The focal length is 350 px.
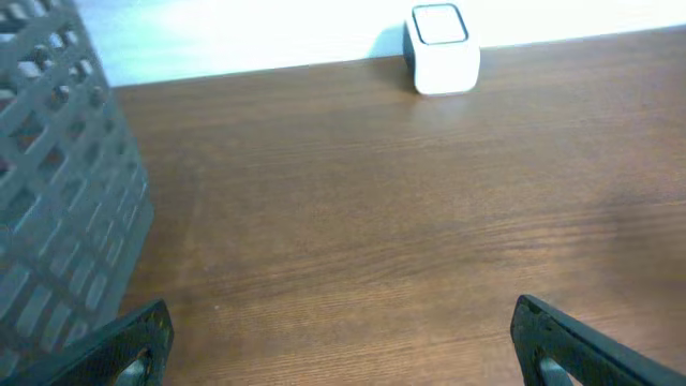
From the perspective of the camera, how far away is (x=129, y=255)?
30.7 cm

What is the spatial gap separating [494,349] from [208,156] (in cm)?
36.7

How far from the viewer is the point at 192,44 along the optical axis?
55.3cm

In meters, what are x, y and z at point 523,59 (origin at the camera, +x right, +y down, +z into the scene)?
(0.298, -0.222, 0.572)

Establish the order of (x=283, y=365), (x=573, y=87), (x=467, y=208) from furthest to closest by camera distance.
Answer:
(x=573, y=87), (x=467, y=208), (x=283, y=365)

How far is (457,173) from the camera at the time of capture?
0.394 meters

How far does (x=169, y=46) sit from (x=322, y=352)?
52.4 centimetres

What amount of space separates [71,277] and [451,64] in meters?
0.479

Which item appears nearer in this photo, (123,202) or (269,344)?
(269,344)

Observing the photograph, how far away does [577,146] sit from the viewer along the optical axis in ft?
1.374

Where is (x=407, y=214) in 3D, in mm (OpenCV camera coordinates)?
(65, 22, 355)

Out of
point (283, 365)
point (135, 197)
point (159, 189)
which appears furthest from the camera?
point (159, 189)

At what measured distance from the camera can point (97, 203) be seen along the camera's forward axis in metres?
0.256

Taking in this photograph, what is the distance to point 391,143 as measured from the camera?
0.434 metres

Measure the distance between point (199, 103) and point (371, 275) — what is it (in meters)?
0.373

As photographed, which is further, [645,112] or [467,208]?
[645,112]

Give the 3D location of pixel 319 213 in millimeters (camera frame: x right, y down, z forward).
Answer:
(-25, 21, 360)

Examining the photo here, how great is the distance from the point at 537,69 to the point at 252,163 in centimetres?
46.8

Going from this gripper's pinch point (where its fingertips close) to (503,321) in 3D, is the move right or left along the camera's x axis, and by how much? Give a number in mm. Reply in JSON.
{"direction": "right", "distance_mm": 129}

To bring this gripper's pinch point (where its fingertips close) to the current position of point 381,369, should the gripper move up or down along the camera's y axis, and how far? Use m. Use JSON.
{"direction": "down", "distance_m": 0.096}

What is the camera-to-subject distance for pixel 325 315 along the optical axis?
11.24 inches

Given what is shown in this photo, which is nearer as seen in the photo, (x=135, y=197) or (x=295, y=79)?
(x=135, y=197)

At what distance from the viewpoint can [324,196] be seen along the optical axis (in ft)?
1.234

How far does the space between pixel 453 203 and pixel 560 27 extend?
485 millimetres

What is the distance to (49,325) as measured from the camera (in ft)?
0.671

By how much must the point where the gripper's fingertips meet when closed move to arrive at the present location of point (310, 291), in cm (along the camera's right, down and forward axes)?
(-2.8, 5.1, 20.6)

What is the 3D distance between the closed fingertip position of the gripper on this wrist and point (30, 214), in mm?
201
